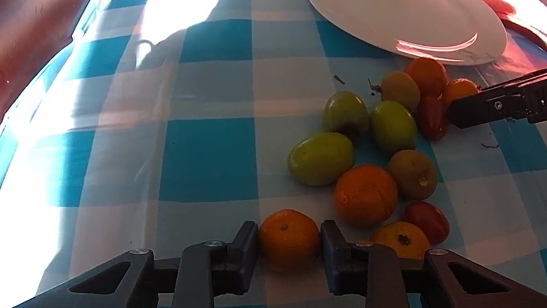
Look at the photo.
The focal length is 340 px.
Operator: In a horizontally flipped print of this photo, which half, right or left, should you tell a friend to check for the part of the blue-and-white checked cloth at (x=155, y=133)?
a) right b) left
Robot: a)
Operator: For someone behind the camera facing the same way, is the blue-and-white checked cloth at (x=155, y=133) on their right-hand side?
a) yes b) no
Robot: b)
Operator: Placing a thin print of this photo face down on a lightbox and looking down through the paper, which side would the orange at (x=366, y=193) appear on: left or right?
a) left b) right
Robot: a)
